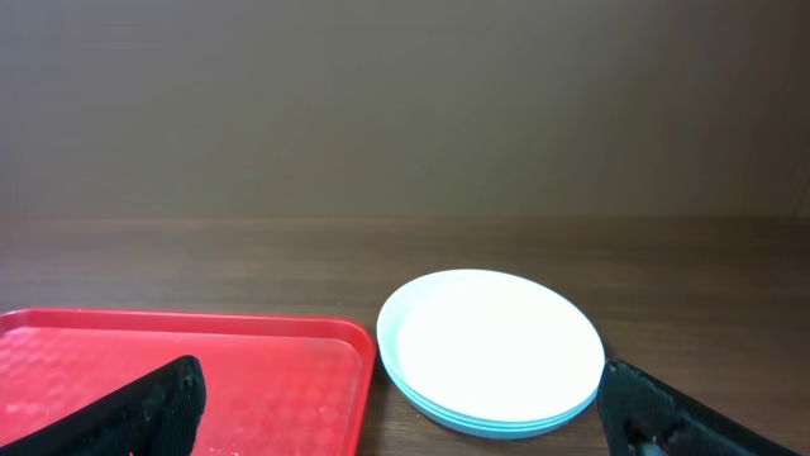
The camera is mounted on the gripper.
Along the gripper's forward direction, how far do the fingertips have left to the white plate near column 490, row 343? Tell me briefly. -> About 21.7 cm along the axis.
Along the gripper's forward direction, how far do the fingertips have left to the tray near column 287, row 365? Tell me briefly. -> About 20.0 cm along the axis.
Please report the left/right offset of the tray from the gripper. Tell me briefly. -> Roughly 9.9 cm to the left for the tray.
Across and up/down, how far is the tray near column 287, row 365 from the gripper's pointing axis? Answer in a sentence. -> To center the tray near column 287, row 365 on the tool axis, the gripper moves 9.9 cm to the left and 18.5 cm down.
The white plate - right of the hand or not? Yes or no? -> Yes.
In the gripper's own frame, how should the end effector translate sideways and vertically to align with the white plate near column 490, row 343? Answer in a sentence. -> Move 7.8 cm to the right and 17.5 cm down.
